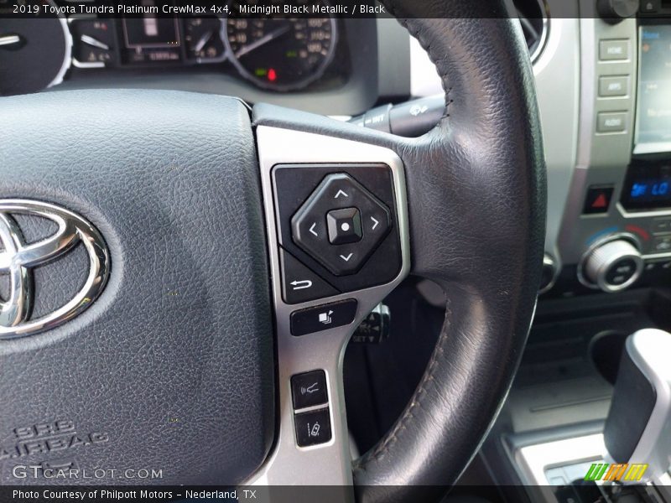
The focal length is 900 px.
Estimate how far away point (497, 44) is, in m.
0.327
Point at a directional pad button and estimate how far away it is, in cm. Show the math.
Pixel: (340, 224)
Opposite edges: (323, 265), (358, 183)
Size in pixels = sqrt((358 - 323)^2 + (265 - 183)^2) = 89 px
True size ≈ 3.4 cm
Depth = focal length * true size / size in pixels = 900 * 3.4 / 89 = 34.4 cm
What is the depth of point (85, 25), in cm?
57.3
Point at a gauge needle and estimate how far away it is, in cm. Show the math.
Pixel: (262, 40)
Opposite edges: (235, 55), (288, 26)
Size in pixels = sqrt((288 - 235)^2 + (55 - 26)^2) = 60 px
True size ≈ 4.0 cm
Depth = focal length * true size / size in pixels = 900 * 4.0 / 60 = 60.0 cm
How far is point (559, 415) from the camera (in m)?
0.557
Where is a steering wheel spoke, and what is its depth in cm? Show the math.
Pixel: (343, 295)
Opposite edges: (306, 483), (336, 137)
Size in pixels = sqrt((336 - 306)^2 + (483 - 137)^2) = 347 px
True size ≈ 13.3 cm
Depth = focal length * true size / size in pixels = 900 * 13.3 / 347 = 34.5 cm
